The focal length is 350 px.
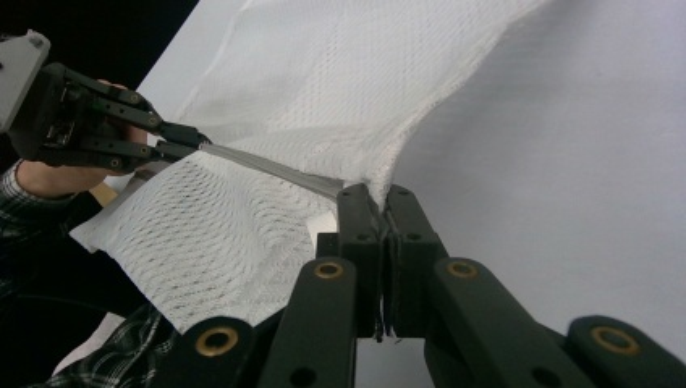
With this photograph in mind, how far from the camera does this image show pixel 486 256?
157mm

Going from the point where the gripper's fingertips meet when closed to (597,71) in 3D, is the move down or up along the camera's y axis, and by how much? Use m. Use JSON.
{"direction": "up", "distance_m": 0.064}

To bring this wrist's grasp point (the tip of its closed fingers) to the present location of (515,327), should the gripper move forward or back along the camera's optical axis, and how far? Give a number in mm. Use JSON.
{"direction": "back", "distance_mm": 58}

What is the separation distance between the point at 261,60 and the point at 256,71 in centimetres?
1.5

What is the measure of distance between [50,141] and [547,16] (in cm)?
32.3

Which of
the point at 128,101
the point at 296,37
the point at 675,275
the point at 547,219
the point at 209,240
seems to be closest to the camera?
the point at 675,275

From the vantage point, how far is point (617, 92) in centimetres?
15.7

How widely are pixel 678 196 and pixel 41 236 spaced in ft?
1.635

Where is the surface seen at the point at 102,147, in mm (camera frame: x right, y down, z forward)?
(-171, -33, 250)

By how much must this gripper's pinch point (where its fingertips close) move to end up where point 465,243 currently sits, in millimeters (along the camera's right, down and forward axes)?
(49, 17, 53)

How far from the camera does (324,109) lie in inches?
10.19

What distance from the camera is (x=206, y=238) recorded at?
212 mm

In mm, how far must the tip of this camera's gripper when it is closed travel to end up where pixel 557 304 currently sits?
86

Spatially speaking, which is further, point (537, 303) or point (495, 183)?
point (495, 183)

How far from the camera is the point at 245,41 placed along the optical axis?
1.285ft

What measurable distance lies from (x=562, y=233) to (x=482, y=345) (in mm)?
118

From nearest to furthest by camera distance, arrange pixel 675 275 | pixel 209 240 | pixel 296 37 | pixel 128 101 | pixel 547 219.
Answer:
pixel 675 275 → pixel 547 219 → pixel 209 240 → pixel 128 101 → pixel 296 37

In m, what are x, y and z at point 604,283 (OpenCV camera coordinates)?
(0.098, 0.034, 0.131)

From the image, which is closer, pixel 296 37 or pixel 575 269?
pixel 575 269

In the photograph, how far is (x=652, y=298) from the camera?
0.122 m

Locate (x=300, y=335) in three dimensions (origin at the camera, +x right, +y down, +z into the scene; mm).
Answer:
(-6, 22, 54)

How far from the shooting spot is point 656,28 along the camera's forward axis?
162 millimetres

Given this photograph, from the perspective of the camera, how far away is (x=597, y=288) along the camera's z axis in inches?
5.16

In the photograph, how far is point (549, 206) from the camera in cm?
15.2

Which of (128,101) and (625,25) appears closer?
(625,25)

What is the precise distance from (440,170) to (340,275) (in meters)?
0.133

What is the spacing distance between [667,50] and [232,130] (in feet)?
0.944
